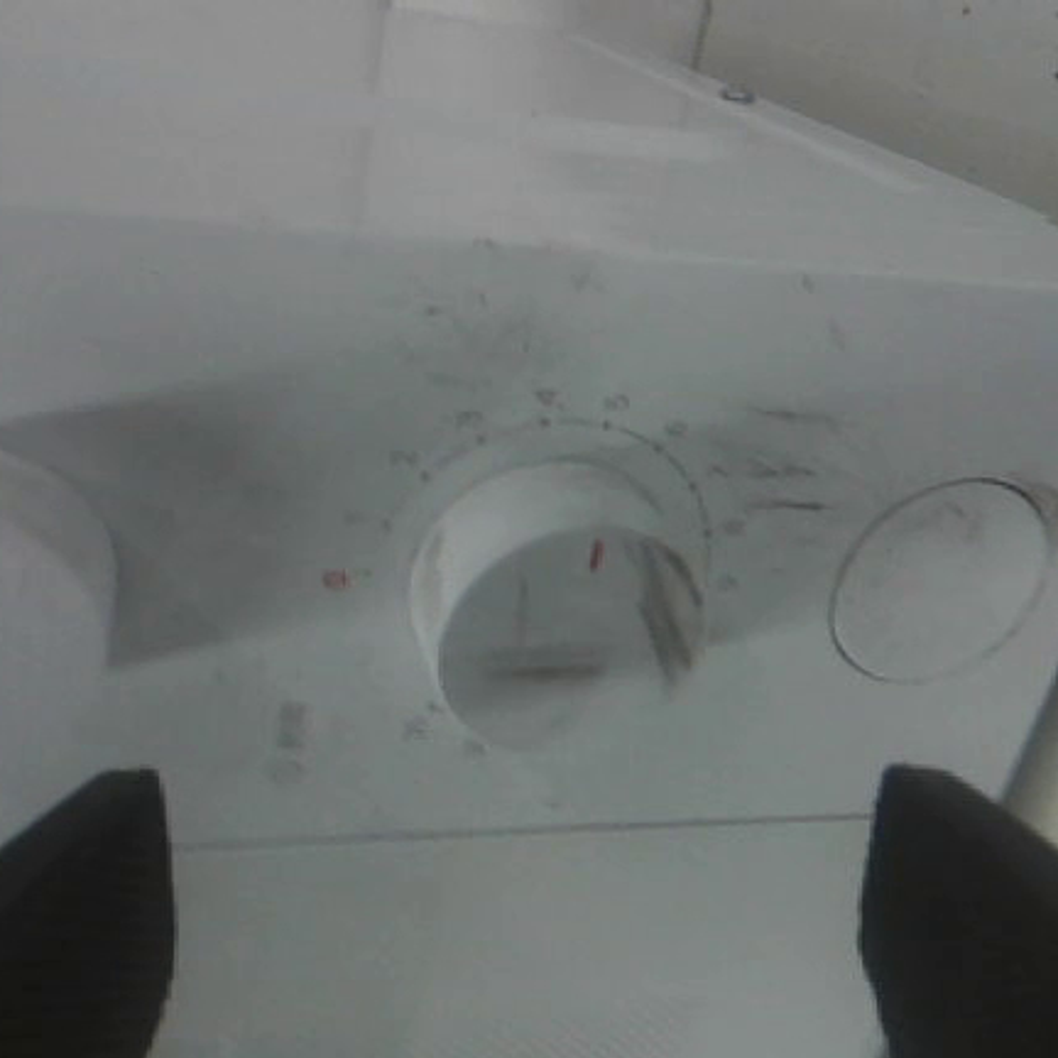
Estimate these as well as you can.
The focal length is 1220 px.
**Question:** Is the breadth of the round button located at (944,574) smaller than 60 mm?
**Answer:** yes

